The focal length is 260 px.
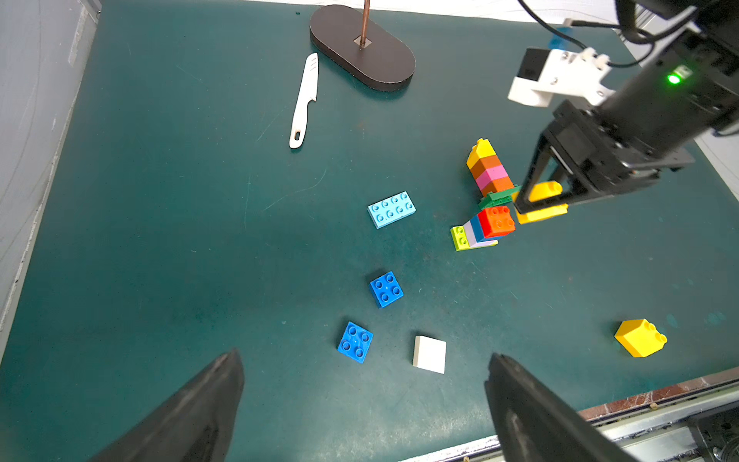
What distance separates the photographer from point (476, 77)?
1.661 ft

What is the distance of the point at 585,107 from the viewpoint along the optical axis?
0.201 meters

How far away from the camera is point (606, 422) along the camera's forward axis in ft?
1.030

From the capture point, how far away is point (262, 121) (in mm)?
402

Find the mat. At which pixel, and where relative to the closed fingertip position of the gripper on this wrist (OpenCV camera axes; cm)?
(160, 240), offset (-25.4, -3.2, 22.4)

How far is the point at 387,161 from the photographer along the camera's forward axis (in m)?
0.407

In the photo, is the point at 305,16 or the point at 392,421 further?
the point at 305,16

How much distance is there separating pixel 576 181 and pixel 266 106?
0.413 metres

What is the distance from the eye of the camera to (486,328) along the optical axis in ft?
1.097

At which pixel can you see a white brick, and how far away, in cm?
(429, 354), 29.9 cm

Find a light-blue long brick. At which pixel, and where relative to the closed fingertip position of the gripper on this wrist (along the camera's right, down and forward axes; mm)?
(391, 209), offset (37, -70, 272)

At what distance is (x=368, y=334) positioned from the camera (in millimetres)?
296

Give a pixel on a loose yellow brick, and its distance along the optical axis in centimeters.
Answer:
(640, 338), 33.1 centimeters

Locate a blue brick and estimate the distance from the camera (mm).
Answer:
(355, 342), 295 mm

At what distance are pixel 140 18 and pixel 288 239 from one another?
0.464 metres

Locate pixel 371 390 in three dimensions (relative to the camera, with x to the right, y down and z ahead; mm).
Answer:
(7, 176, 293)

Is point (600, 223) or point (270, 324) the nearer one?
point (270, 324)

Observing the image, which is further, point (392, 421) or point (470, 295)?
point (470, 295)

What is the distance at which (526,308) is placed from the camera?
1.149 ft

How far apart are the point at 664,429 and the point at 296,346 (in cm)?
46.6

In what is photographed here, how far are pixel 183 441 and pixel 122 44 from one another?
23.33 inches

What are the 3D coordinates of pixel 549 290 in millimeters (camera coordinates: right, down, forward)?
(260, 88, 365)
